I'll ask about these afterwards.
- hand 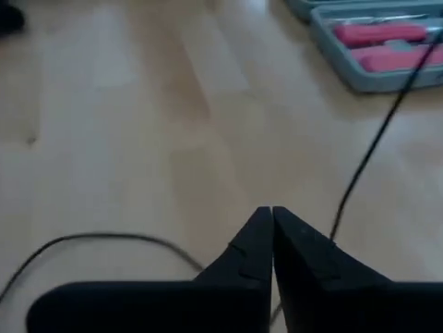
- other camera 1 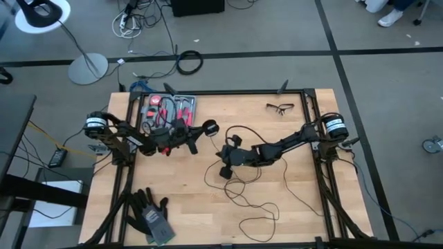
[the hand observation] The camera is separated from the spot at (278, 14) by 14 inches.
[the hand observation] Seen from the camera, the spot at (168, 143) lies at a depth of 9 inches.
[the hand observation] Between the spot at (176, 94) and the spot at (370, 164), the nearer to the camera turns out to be the spot at (370, 164).
